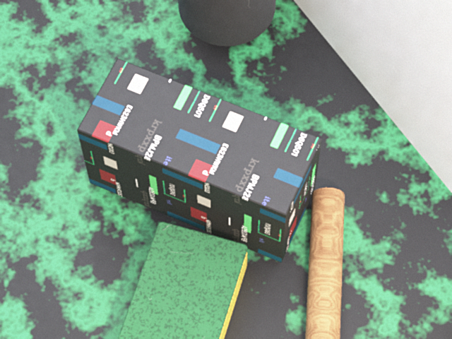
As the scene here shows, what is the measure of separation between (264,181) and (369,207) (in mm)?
126

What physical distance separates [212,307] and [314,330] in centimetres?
7.5

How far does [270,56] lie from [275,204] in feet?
0.644

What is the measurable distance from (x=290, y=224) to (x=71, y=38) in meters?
0.261

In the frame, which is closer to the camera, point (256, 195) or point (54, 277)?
point (256, 195)

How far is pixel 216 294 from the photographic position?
0.899 metres

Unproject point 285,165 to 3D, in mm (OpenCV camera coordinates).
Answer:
(42, -3, 882)

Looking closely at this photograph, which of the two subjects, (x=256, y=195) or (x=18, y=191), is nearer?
(x=256, y=195)

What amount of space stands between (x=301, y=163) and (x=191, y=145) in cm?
7.9

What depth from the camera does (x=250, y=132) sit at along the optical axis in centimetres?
89.3

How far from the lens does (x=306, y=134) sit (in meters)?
0.892

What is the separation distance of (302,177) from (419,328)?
15.1 centimetres

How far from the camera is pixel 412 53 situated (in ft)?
2.956

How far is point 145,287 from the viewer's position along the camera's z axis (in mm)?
902

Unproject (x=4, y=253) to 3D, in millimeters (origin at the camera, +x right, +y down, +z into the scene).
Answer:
(-169, 64, 953)

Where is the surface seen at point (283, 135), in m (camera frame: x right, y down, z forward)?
(0.041, -0.024, 0.892)

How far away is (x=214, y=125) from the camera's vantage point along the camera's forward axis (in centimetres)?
89.6

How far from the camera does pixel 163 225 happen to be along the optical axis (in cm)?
92.2

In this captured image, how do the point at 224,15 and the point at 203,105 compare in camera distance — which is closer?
the point at 203,105

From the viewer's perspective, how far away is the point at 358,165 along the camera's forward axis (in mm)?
984

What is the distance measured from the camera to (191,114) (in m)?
0.899
